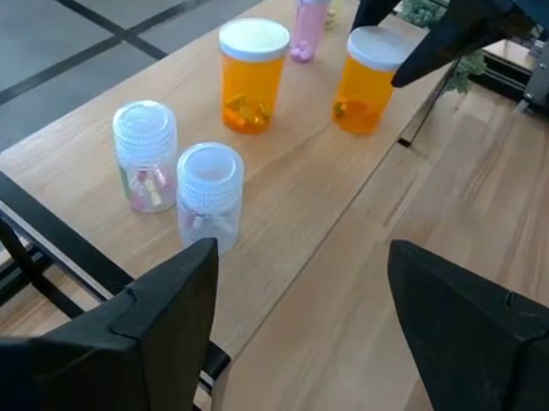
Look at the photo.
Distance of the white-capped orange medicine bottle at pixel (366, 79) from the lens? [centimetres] 27.9 centimetres
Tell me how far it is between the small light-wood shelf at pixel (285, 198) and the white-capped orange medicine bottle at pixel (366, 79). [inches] 3.9 inches
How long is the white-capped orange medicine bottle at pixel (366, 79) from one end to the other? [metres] 0.078 metres
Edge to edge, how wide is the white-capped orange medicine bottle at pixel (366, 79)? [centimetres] 3.8 centimetres
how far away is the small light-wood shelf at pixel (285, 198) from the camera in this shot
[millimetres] 269 millimetres
